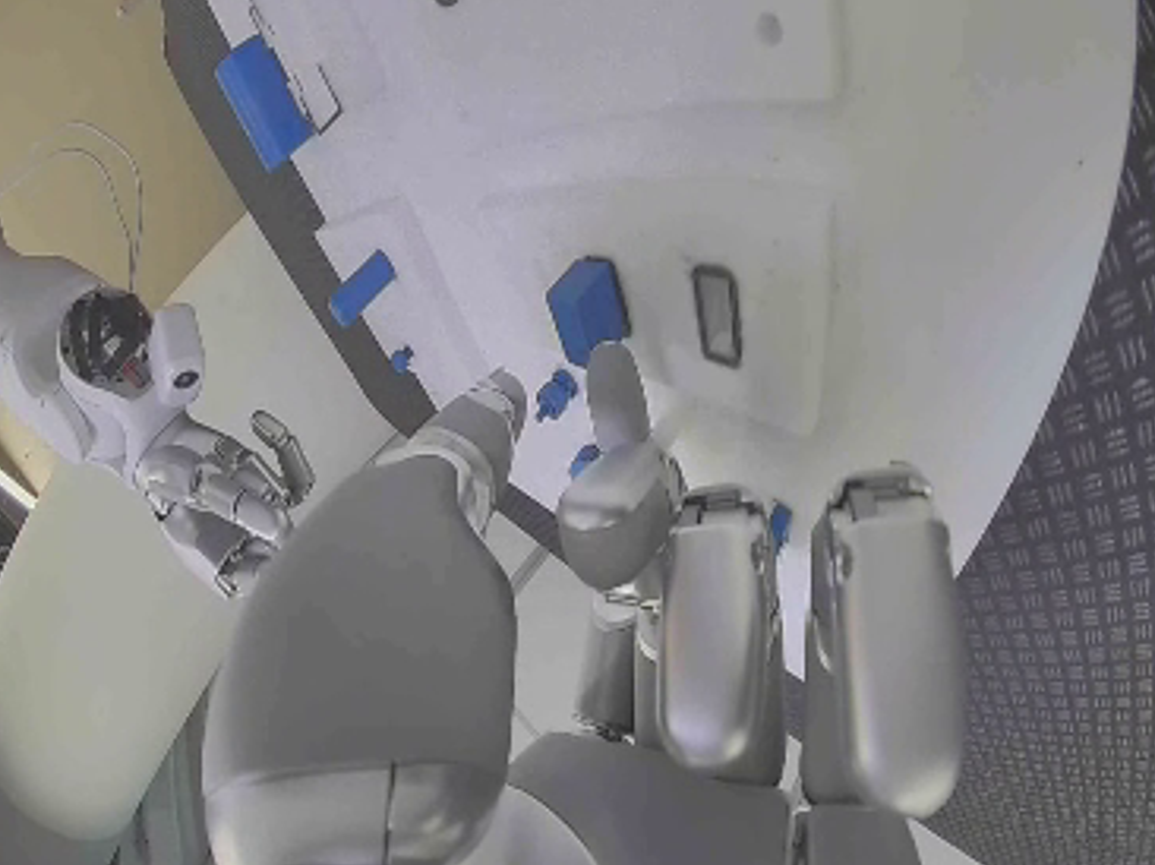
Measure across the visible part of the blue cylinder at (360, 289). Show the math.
Physical size ≈ 3.5 cm
Edges: (335, 315), (389, 262)
Apparent size = √((389 − 335)² + (315 − 262)²) = 76 px
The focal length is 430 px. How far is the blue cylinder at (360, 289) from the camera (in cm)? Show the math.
Distance from the camera = focal length × physical size / apparent size = 430 × 3.5 / 76 = 19.8 cm
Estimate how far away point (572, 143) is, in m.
0.10
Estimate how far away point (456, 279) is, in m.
0.19
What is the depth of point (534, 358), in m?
0.19
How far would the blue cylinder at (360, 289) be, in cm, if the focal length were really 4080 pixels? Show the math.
Distance from the camera = focal length × physical size / apparent size = 4080 × 3.5 / 76 = 187.9 cm
